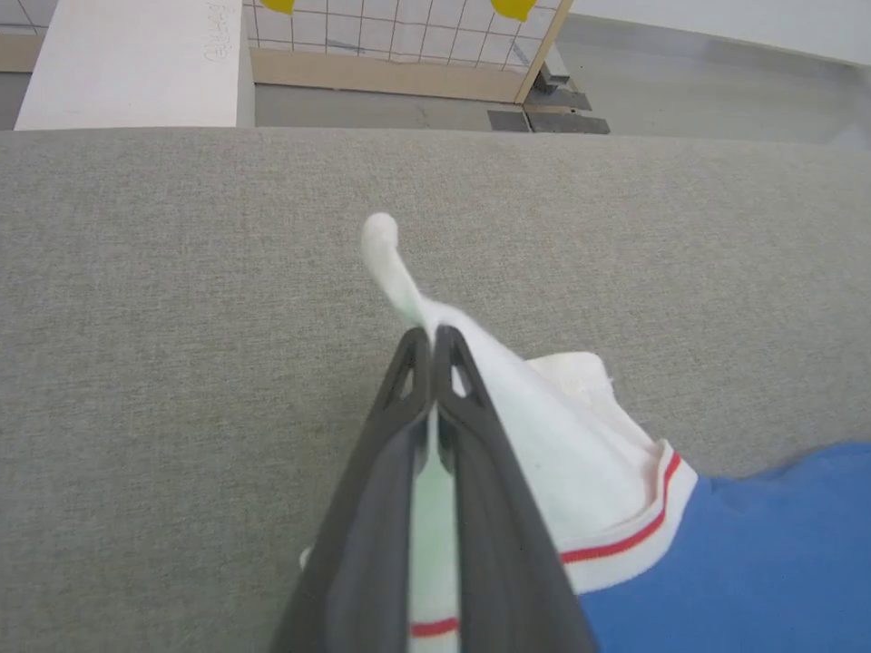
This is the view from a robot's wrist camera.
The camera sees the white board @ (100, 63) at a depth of 0.495 meters.
